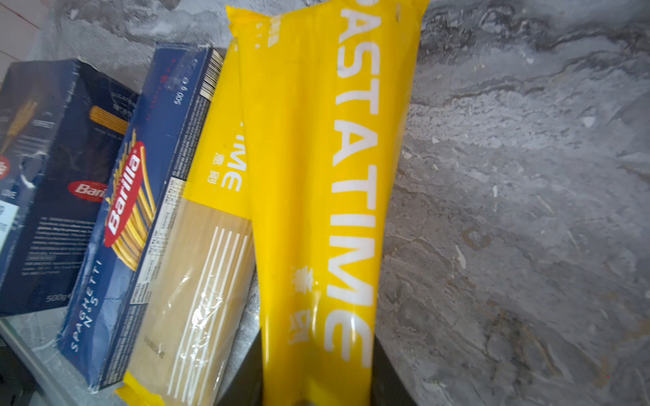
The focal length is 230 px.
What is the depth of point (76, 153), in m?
0.185
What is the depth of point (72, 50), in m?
0.340
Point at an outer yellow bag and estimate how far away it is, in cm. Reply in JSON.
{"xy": [328, 58], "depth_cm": 9.1}
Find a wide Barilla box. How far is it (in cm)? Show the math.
Location: (66, 109)
Edge pixels: (68, 60), (68, 299)
Apparent span = 299 - 60 = 239 px
Actual span ≈ 19.0 cm
Depth = focal length · actual span / apparent span = 230 · 19.0 / 239 = 18.3 cm
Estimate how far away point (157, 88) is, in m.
0.193
